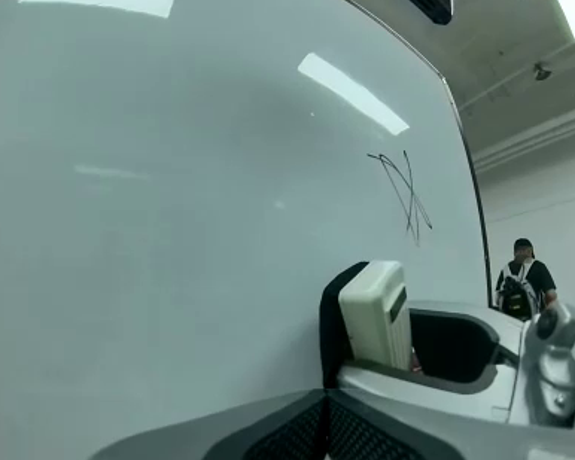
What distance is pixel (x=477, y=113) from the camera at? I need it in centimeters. 234.2 centimetres
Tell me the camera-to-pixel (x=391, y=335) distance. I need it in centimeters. 10.5 centimetres
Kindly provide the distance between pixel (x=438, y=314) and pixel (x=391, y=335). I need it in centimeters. 5.6 centimetres
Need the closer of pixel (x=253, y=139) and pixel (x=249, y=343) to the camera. pixel (x=249, y=343)
